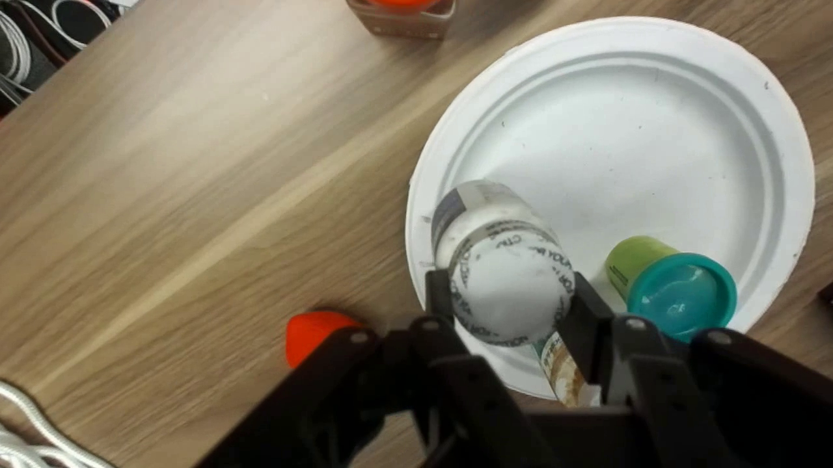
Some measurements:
more remote of the white plate and the cap = The white plate.
width across the cap = 39 millimeters.
